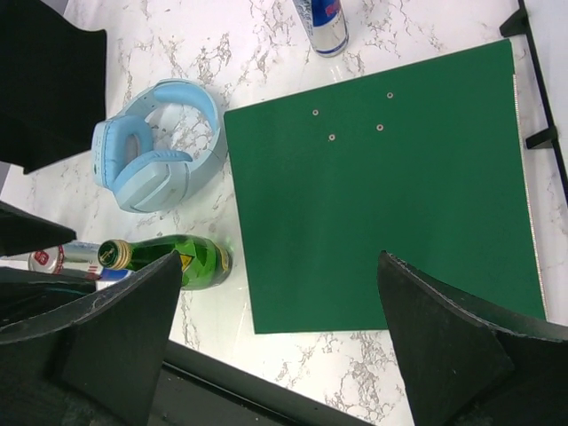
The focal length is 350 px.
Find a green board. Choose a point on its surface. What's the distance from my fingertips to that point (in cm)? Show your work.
Where the fingertips would meet: at (277, 262), depth ≈ 14.9 cm
Green board: at (390, 195), depth ≈ 37.8 cm
Forward = object depth − fingertip depth = 37.8 − 14.9 = 22.9 cm
Right of the fingertips ≈ 12.0 cm
Down from the fingertips ≈ -4.0 cm
Distance = √(forward² + right² + down²) = √(22.9² + 12.0² + (-4.0)²) = 26.2 cm
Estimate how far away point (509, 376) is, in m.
0.062
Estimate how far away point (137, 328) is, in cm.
10.5
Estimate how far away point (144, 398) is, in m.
0.110
